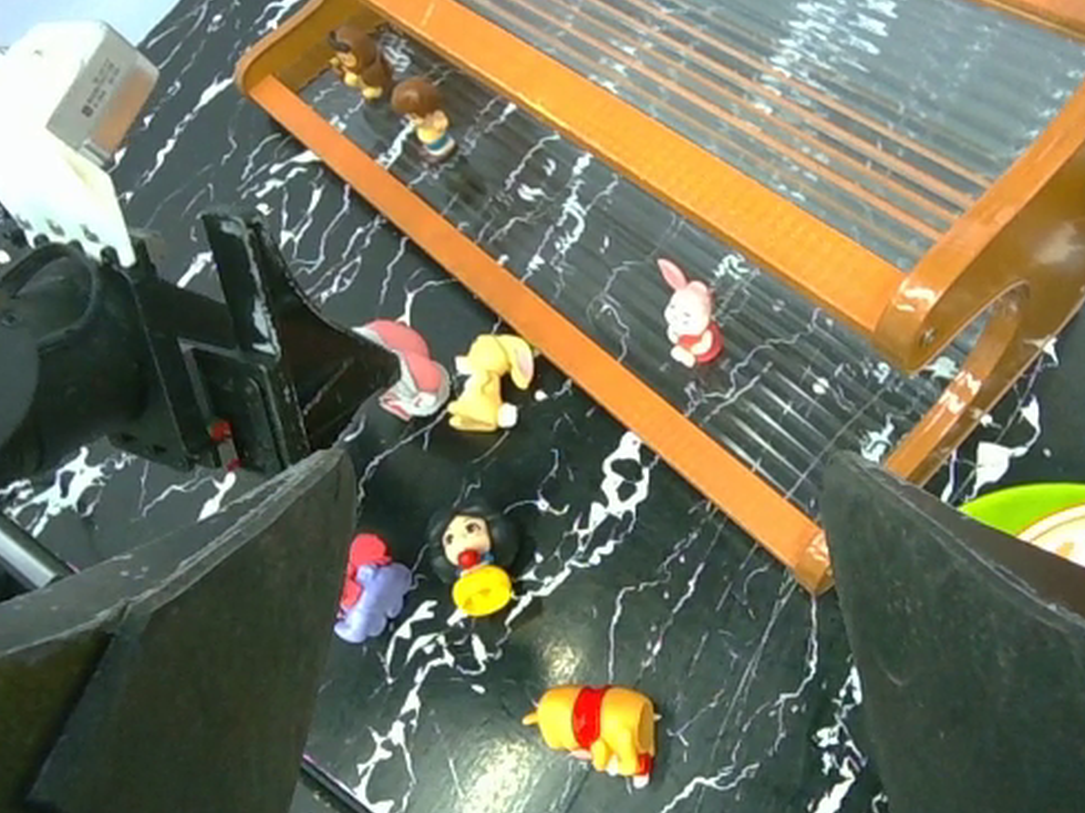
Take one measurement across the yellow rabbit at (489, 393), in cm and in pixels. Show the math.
True span ≈ 4.9 cm
Edge pixels: (483, 431), (500, 335)
Span in the image = √((500 − 483)² + (431 − 335)²) = 97 px
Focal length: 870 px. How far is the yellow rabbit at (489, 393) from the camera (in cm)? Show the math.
Distance = focal length × true span ÷ span in the image = 870 × 4.9 ÷ 97 = 43.9 cm
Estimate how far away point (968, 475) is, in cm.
36.9
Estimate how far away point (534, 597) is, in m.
0.389
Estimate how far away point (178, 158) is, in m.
0.596
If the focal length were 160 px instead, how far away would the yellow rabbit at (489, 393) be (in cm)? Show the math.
Distance = focal length × true span ÷ span in the image = 160 × 4.9 ÷ 97 = 8.1 cm
